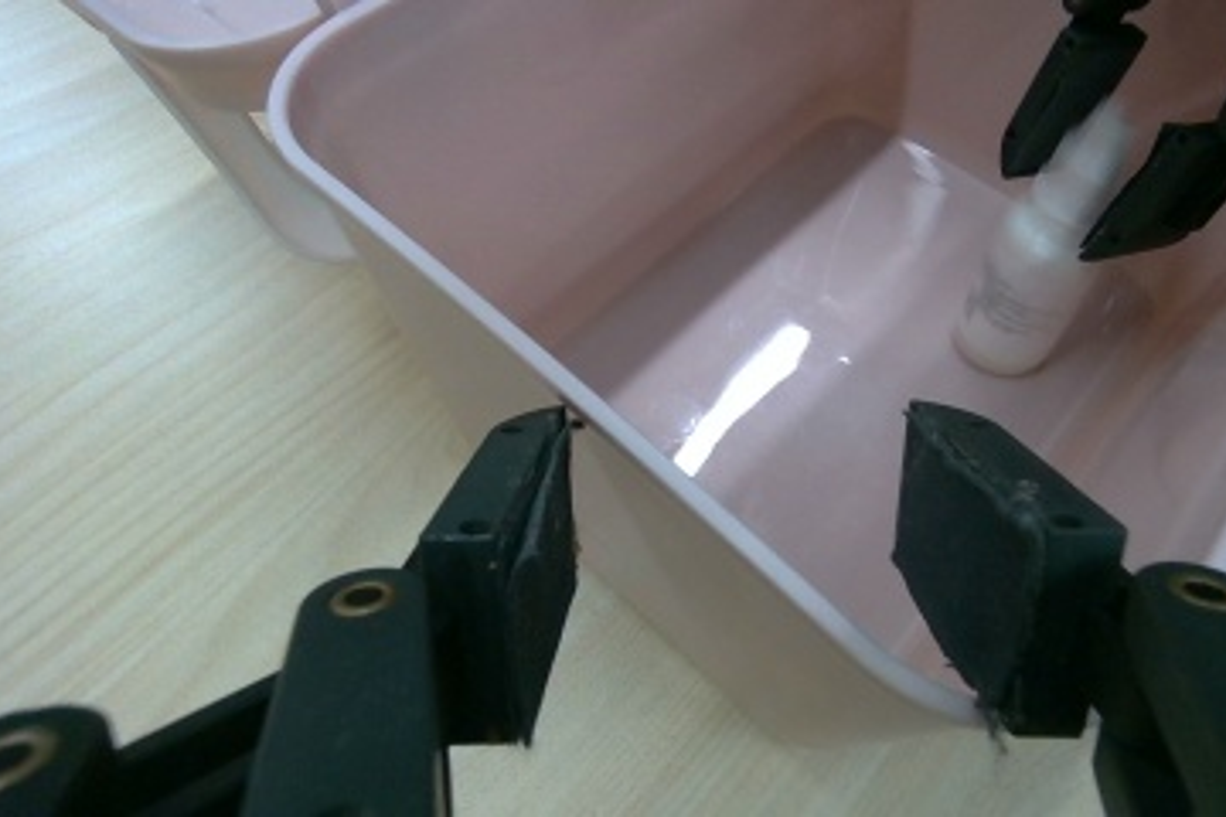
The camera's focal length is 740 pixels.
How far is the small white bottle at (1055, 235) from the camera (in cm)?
21.2
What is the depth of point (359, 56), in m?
0.14
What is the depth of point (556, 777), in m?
0.19
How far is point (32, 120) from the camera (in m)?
0.30
